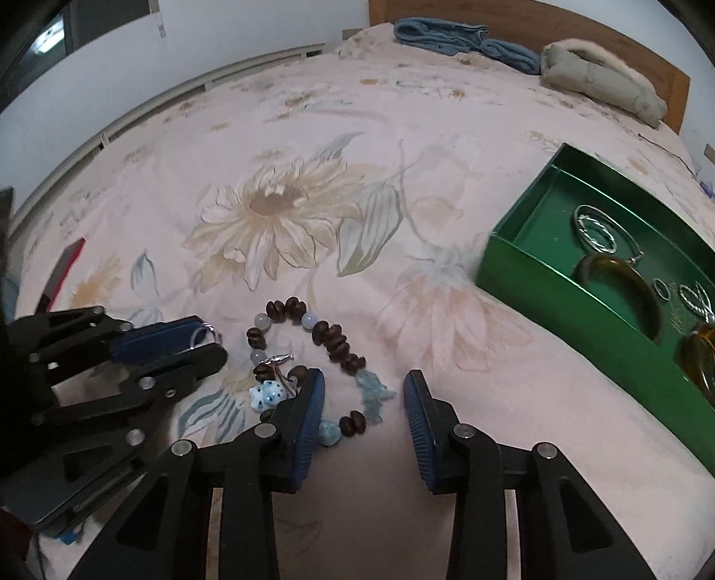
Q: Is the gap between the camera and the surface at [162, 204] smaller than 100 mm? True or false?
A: False.
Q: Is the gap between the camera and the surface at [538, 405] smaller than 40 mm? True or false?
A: False.
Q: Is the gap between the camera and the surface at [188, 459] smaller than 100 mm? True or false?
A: True.
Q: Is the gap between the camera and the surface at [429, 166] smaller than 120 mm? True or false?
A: False.
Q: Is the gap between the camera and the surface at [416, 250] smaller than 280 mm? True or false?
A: True.
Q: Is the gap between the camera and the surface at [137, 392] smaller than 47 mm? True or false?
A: False.
